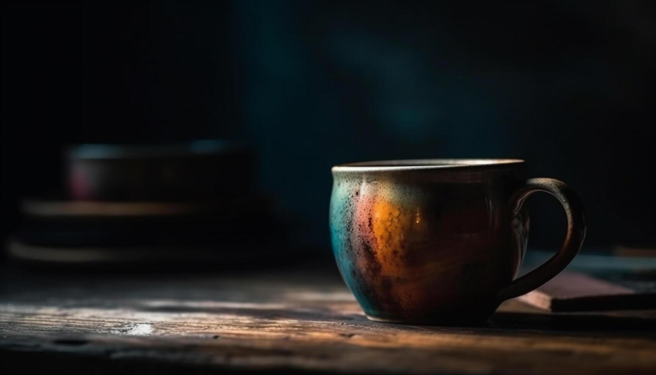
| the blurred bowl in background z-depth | 808 mm. |
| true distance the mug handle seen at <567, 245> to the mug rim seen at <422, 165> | 104 mm. |
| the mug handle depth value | 583 mm. |
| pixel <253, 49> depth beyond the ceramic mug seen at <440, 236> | 403 mm. |
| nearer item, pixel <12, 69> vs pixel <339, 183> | Pixel <339, 183>. |
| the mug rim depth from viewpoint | 658 mm. |
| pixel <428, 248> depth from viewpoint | 584 mm. |
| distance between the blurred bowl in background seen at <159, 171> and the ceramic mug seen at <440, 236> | 277 mm. |
